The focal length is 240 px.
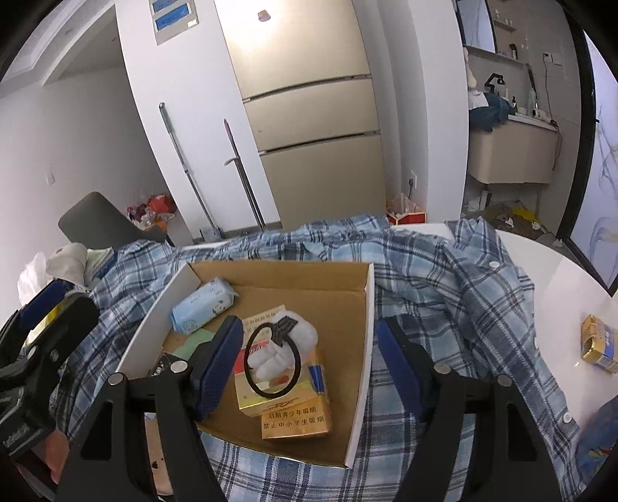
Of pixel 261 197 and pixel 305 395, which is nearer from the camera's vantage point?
pixel 305 395

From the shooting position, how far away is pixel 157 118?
1.20 m

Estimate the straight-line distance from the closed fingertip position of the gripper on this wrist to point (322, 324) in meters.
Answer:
0.11

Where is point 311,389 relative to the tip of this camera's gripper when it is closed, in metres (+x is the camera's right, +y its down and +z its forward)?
(0.001, 0.052, 0.014)

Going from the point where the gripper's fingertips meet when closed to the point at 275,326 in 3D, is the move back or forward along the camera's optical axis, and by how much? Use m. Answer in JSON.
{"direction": "forward", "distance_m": 0.025}

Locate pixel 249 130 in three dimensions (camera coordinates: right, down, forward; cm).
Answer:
(-36.9, -79.9, 130.5)

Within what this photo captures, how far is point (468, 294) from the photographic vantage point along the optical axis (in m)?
0.17

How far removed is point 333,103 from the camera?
2.569 feet

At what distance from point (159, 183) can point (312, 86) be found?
3051 mm

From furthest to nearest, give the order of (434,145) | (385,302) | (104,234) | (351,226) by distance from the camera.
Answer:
(434,145)
(104,234)
(351,226)
(385,302)

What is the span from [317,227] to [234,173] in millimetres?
1385

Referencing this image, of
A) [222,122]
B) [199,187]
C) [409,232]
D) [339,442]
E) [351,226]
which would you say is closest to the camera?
[339,442]

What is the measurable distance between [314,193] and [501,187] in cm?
160.5

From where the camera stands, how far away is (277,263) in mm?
257

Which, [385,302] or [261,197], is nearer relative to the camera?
[385,302]

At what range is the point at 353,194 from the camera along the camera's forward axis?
41.09 inches

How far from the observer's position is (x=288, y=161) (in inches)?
37.50

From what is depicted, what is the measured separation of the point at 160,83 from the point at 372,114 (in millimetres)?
1393

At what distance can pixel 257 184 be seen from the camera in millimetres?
1552

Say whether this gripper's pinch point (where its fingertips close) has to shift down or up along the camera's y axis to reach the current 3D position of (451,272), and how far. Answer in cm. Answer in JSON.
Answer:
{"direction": "up", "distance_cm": 2.2}

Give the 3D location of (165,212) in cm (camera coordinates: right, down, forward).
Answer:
(-176.1, -55.8, 251.1)

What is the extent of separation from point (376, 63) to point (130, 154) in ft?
9.95

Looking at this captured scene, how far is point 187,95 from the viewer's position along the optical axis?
1120 millimetres

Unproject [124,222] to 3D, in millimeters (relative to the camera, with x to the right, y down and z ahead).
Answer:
(-875, -170, 875)

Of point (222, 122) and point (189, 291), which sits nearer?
point (189, 291)

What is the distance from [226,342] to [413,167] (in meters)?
1.41

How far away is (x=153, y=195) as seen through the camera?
275.8cm
